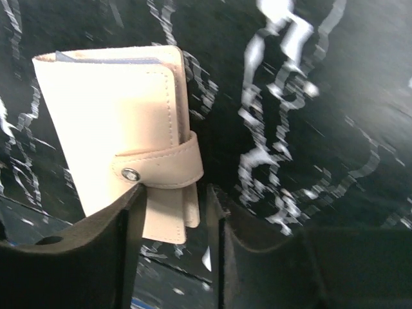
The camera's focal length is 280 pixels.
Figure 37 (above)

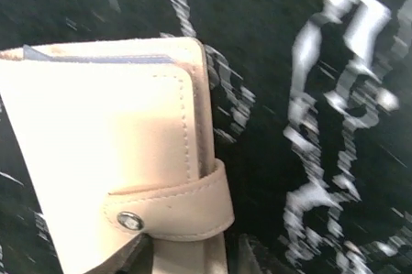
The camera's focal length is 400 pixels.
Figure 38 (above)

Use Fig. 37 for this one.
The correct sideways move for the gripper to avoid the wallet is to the right.
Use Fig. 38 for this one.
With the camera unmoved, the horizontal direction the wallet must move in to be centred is right.
